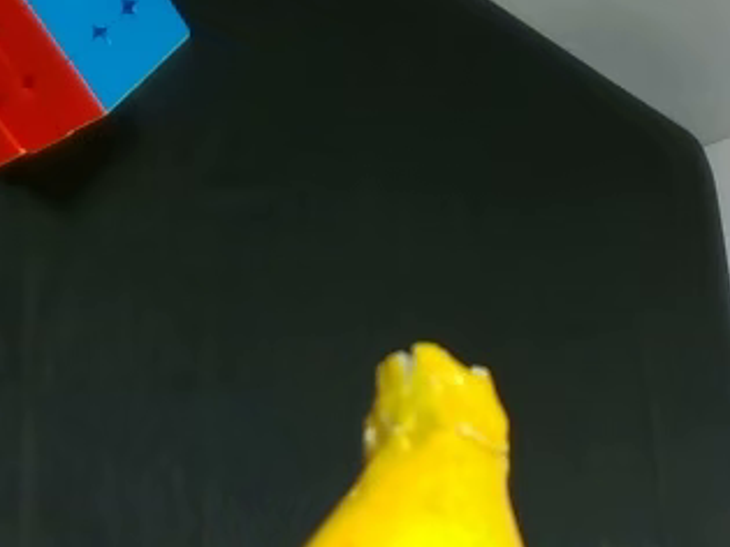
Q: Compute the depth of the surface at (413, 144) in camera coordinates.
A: Close to 62.1 centimetres.
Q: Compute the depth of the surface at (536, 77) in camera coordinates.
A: Close to 72.8 centimetres.
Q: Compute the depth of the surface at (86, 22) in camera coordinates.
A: Close to 39.9 centimetres.
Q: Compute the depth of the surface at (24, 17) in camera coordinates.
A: Close to 38.7 centimetres.
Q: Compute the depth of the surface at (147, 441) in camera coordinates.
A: Close to 44.8 centimetres.
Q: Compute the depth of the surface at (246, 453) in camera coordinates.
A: Close to 48.1 centimetres.
